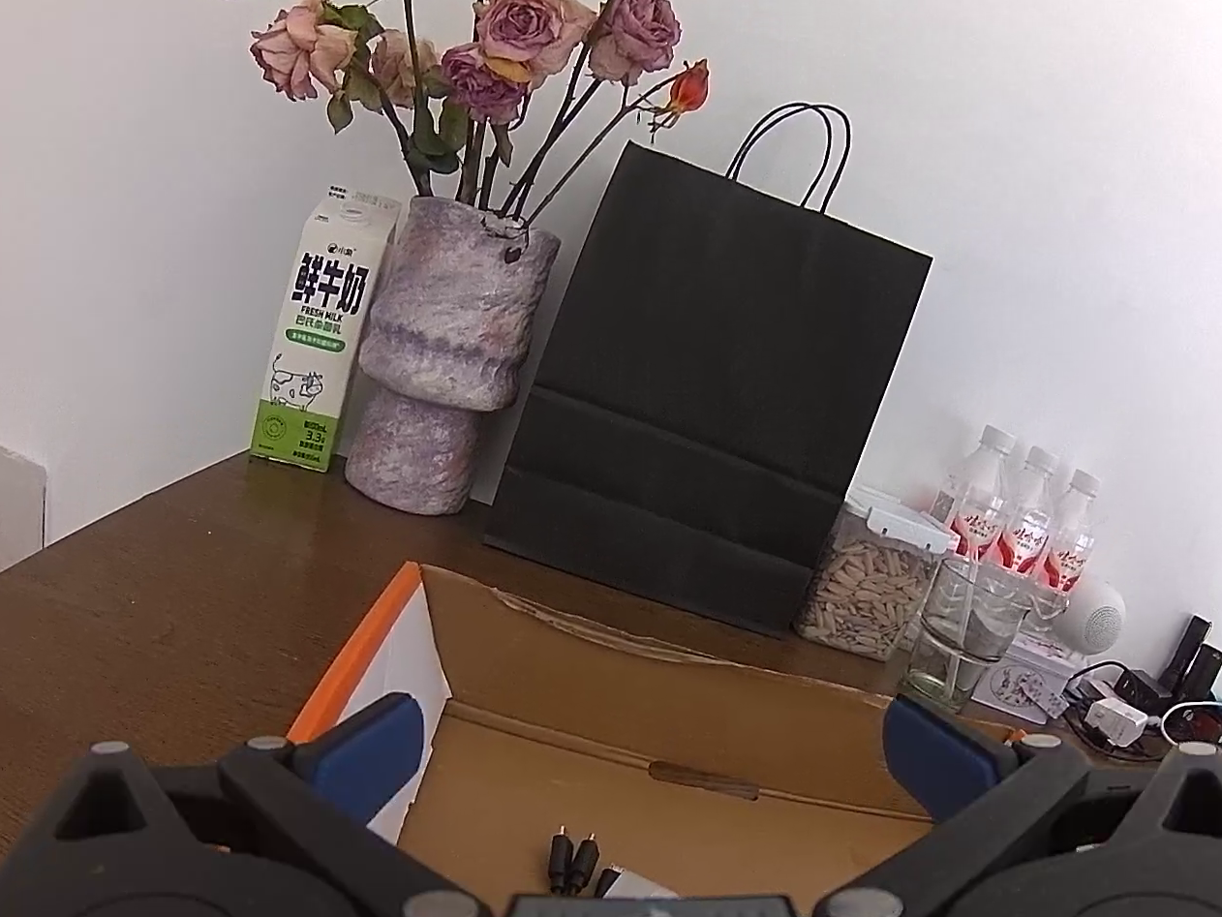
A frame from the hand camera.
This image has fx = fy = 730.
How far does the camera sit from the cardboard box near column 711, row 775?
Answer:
Its depth is about 34.6 centimeters.
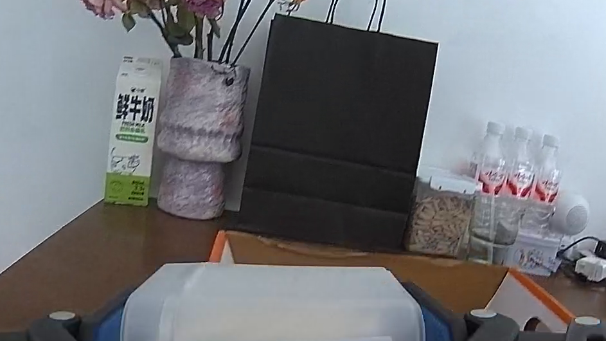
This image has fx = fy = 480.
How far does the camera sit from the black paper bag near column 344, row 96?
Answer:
Its depth is about 69.4 centimeters.
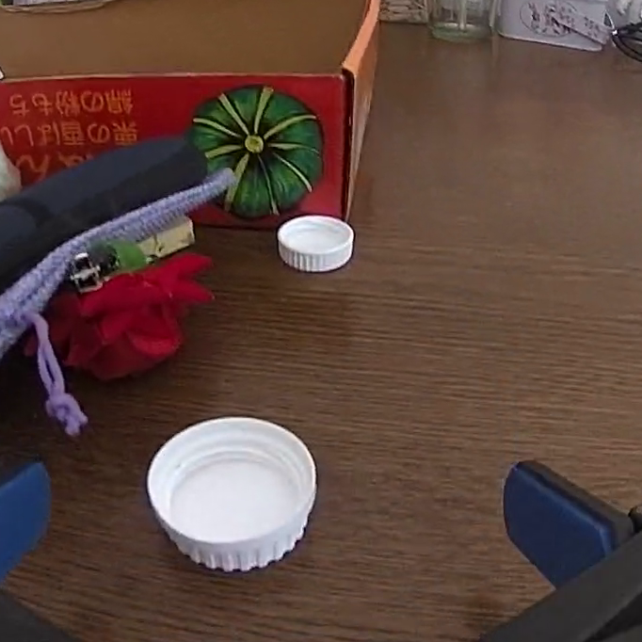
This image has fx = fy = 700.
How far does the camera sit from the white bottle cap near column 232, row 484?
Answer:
Its depth is about 17.2 centimeters.
